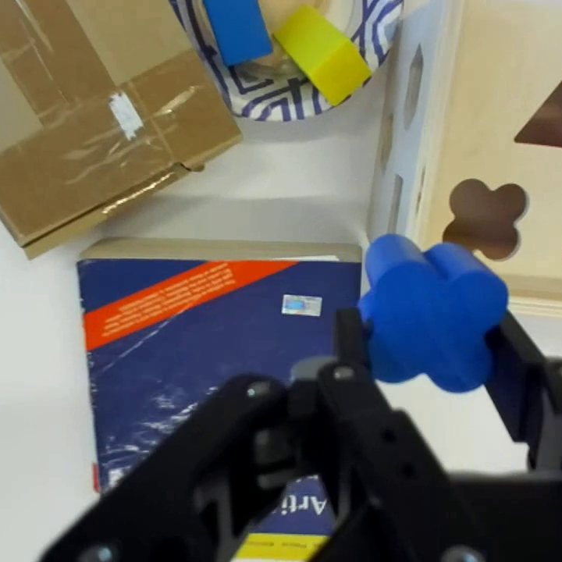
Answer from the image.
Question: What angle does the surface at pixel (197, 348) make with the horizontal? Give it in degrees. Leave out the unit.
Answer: 3

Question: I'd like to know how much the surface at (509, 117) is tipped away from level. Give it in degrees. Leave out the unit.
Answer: 4

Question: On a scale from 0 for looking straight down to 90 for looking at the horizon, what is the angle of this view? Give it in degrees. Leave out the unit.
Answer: 18

